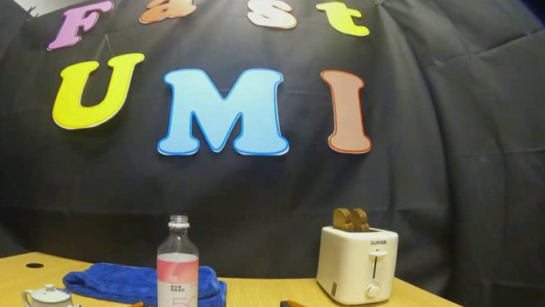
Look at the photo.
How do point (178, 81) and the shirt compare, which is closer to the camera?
shirt not found

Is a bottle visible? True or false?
true

